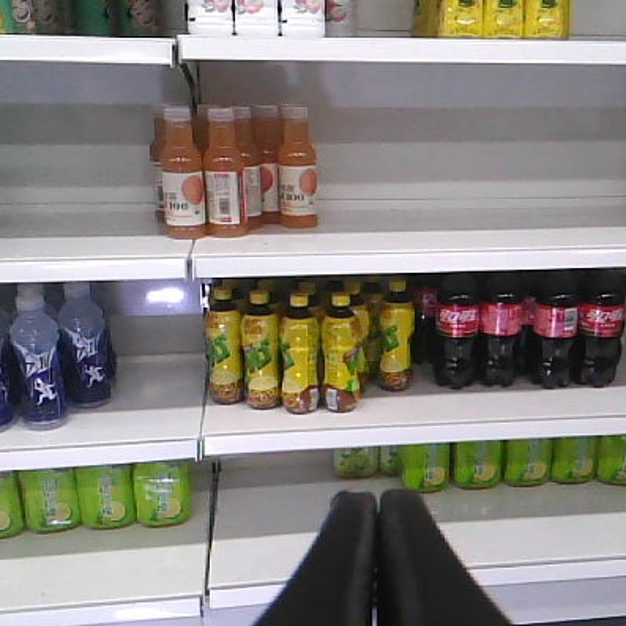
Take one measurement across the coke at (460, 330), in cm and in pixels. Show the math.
Actual size ~ 7.2 cm
Edges: (438, 329), (477, 332)
Size in pixels = sqrt((477 - 438)**2 + (332 - 329)**2) = 39 px
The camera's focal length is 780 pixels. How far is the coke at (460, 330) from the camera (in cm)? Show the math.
Distance from the camera = focal length * actual size / size in pixels = 780 * 7.2 / 39 = 144.0 cm
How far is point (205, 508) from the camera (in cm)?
152.4
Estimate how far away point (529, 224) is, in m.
1.39
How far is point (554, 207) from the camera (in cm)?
153.0
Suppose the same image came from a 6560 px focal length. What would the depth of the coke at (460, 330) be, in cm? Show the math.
Distance from the camera = focal length * actual size / size in pixels = 6560 * 7.2 / 39 = 1211.1 cm
